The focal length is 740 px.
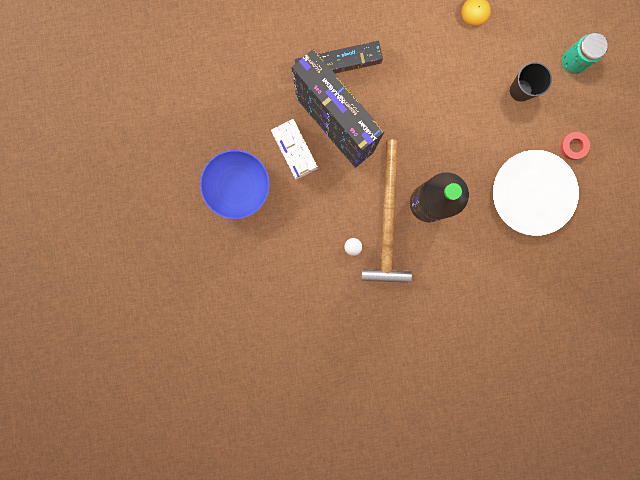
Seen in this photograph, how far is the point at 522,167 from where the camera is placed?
1.672 m

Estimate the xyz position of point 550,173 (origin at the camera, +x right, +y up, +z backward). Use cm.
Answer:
(52.2, 15.1, -167.3)

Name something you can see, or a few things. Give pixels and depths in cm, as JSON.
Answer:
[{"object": "jar", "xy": [585, 53], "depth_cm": 155.5}, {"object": "plate", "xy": [535, 192], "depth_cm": 167.4}]

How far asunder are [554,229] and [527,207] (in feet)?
0.252

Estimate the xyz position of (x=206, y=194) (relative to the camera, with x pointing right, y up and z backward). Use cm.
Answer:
(-25.4, 10.2, -165.3)

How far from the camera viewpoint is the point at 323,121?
156.4 cm

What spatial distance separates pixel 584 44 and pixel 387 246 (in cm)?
59.6

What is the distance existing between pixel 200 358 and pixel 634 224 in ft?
3.377

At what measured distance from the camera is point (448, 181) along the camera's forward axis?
1405mm

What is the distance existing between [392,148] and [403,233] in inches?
7.61

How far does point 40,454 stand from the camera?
65.66 inches

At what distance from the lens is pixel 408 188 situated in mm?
1679

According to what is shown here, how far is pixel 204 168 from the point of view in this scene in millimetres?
1639

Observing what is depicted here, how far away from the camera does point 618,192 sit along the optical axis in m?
1.678

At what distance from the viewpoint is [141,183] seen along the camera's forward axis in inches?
66.13
